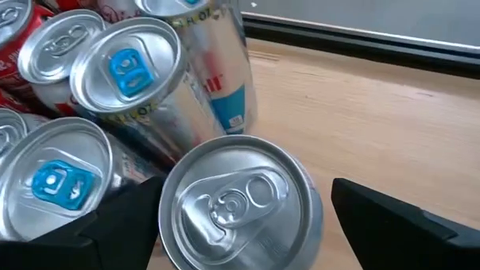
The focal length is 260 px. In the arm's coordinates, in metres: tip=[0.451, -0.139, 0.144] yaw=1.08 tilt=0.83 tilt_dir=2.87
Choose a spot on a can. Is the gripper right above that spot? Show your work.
Can: pixel (238, 210)
Where the gripper would land: (255, 186)
Gap right in the image ≈ -0.004 m
Gap up in the image ≈ -0.012 m
Image right, in the arm's axes = (cos(yaw), sin(yaw)) = (cos(1.08), sin(1.08)) = (0.471, 0.882)
Image up, in the arm's axes = (-sin(yaw), cos(yaw)) = (-0.882, 0.471)
Move = gap right · image right + gap up · image up = -0.004 · (0.471, 0.882) + (-0.012) · (-0.882, 0.471) = (0.009, -0.009) m
Target = tip + move = (0.451, -0.139) + (0.009, -0.009) = (0.460, -0.148) m
Distance to move = √(0.009² + (-0.009)²) = 0.013 m
Lined up (within 0.02 m)? 0.013 < 0.02, so yes
